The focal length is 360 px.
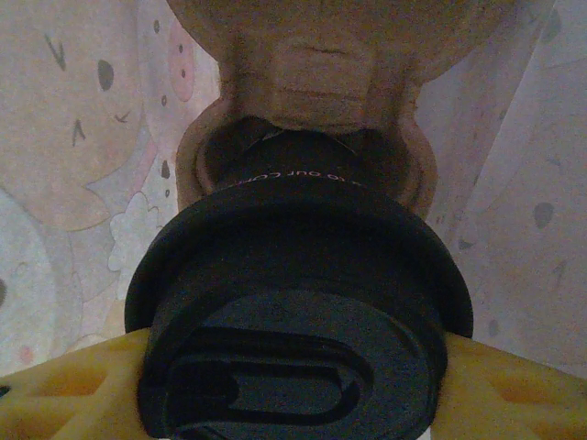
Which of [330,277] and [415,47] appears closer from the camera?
[330,277]

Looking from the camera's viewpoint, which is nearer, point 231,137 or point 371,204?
point 371,204

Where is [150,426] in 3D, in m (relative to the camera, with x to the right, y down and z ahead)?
(-0.030, 0.045, 0.077)

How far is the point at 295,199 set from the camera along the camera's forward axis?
0.238ft

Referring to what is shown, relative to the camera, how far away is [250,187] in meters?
0.077

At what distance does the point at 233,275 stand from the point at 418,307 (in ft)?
0.117

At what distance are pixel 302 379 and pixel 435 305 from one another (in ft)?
0.112

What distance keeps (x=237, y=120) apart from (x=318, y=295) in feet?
0.260

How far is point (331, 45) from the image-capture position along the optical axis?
11.0 centimetres

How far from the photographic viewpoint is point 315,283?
2.48 inches

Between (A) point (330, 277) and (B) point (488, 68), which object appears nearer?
(A) point (330, 277)

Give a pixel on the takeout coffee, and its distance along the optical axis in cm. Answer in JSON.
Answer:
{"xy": [293, 302], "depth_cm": 6.5}

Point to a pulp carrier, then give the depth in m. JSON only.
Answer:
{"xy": [322, 54], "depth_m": 0.112}

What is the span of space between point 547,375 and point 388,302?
1.41 inches

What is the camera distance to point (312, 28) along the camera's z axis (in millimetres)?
108

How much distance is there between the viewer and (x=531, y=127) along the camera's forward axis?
0.491 ft

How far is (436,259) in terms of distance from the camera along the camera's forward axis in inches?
3.12

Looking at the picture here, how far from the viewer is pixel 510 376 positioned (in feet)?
0.232

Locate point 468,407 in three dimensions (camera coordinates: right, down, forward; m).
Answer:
(0.034, 0.036, 0.068)
